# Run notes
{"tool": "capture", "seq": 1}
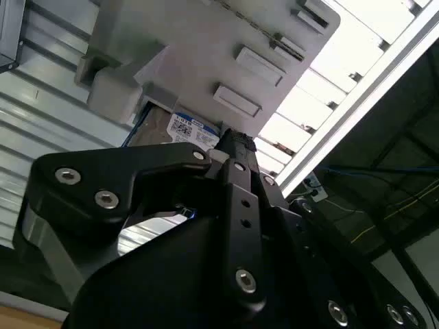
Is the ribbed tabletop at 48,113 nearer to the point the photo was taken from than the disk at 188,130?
No.
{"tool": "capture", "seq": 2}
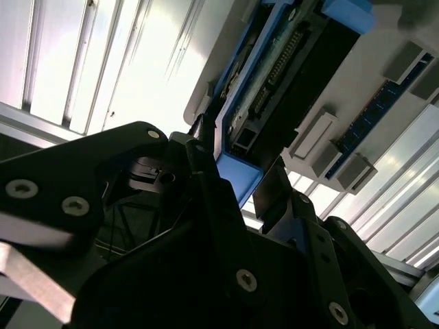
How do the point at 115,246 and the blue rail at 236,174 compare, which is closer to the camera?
The blue rail at 236,174 sits closer.
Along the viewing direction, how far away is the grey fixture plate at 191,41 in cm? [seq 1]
28.7 cm.
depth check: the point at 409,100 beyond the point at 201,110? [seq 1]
Yes.
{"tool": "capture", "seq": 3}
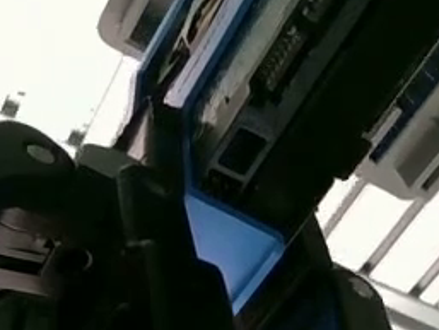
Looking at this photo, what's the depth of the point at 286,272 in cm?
Estimated at 13.4 cm.
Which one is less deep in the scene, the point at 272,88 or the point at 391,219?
Should be the point at 272,88.
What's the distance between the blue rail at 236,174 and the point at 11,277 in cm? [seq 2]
About 8.6 cm, straight-line.
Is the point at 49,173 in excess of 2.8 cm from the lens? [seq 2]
Yes.
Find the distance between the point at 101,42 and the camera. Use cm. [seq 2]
I'd say 24.3 cm.
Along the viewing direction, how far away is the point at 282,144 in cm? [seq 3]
Its depth is about 11.5 cm.
